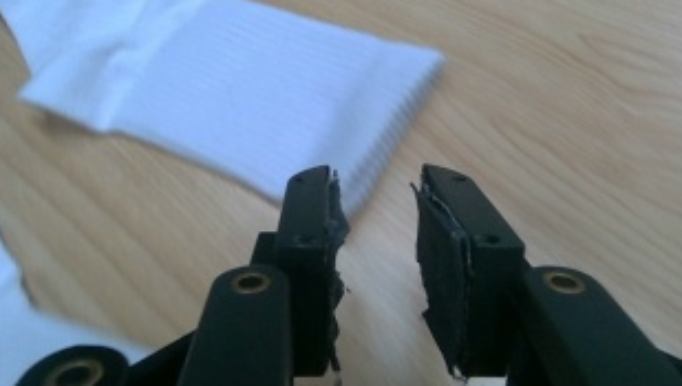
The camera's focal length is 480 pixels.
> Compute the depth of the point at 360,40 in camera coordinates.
Roughly 18 cm
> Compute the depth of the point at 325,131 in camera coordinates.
Roughly 16 cm
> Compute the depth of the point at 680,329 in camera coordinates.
Roughly 12 cm
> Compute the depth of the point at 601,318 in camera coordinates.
Roughly 6 cm
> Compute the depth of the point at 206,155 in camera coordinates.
Roughly 17 cm
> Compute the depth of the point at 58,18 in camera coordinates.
Roughly 21 cm
